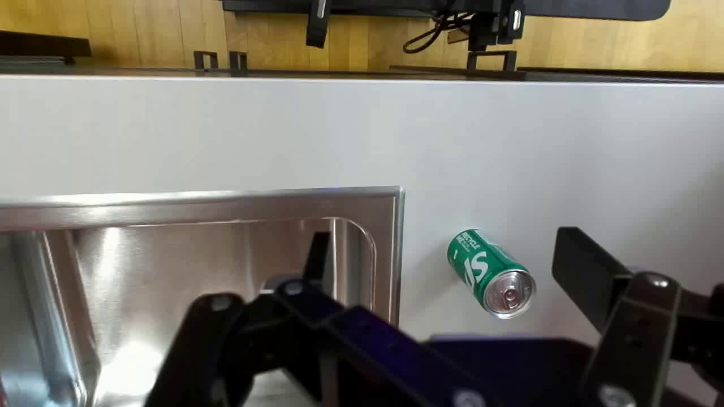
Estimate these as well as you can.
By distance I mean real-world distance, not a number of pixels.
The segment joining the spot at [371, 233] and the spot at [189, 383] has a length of 39.3 centimeters.
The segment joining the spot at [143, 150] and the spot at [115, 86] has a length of 6.4 centimeters.
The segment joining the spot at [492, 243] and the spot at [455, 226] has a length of 4.7 centimeters.
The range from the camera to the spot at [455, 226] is 49.6 centimeters.
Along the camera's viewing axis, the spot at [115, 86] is 39.2 centimeters out.
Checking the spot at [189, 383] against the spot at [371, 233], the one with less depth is the spot at [189, 383].
